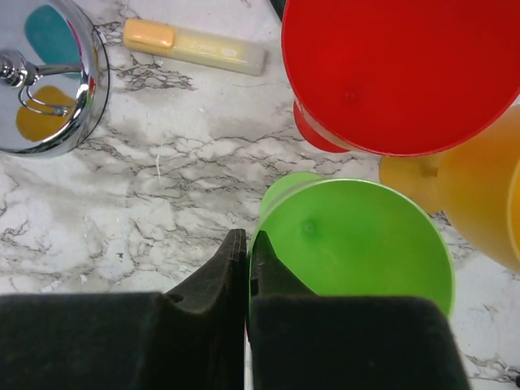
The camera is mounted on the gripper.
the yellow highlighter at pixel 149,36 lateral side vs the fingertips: Left.
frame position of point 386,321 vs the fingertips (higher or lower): Lower.
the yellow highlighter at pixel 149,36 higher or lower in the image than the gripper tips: Higher.
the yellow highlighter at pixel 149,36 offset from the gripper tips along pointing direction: 18.3 cm.
